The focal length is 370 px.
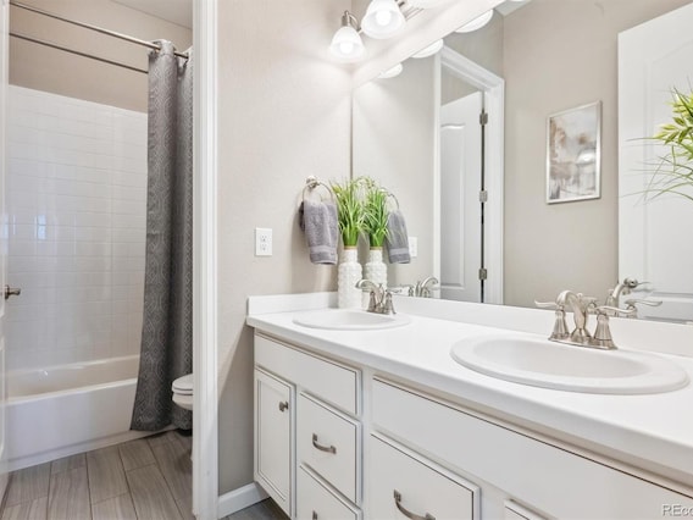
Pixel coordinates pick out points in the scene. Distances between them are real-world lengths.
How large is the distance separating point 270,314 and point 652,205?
1.32 m

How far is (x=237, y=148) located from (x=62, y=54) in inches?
70.7

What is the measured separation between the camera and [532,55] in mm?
1187

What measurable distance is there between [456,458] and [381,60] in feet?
5.50

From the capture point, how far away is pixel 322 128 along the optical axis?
1765 millimetres

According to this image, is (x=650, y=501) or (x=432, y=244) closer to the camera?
(x=650, y=501)

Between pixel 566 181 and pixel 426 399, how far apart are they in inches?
31.5

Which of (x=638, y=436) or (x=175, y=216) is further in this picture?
(x=175, y=216)

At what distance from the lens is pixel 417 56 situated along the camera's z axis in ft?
5.21

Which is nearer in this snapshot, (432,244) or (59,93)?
(432,244)

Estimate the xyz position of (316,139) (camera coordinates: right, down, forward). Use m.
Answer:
(-0.14, -0.57, 1.74)

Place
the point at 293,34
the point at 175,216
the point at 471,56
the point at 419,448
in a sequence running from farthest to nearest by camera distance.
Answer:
the point at 175,216 → the point at 293,34 → the point at 471,56 → the point at 419,448

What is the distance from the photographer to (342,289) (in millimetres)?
1700

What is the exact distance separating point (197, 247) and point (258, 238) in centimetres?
24

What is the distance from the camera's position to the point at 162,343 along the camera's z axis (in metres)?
2.06

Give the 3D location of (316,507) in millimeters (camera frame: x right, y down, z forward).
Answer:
(-91, 758, 1126)

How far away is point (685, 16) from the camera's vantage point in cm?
89

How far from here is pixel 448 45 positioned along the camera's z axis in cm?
147

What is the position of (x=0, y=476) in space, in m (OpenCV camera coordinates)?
(-1.37, 0.86, 1.47)

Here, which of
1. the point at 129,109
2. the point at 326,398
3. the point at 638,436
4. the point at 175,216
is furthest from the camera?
the point at 129,109

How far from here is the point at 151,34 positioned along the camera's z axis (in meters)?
2.62

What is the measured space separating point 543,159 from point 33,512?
231 centimetres

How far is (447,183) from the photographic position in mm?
1491
